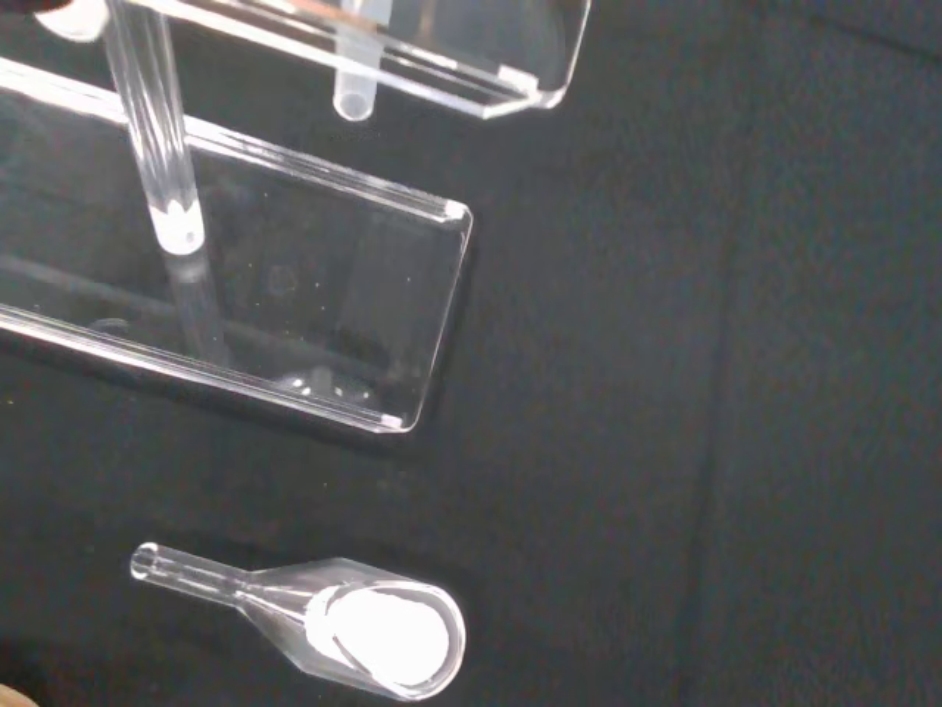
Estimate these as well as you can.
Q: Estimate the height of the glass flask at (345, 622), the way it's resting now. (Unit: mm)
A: 22 mm
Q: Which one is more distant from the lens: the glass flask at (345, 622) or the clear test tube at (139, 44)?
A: The glass flask
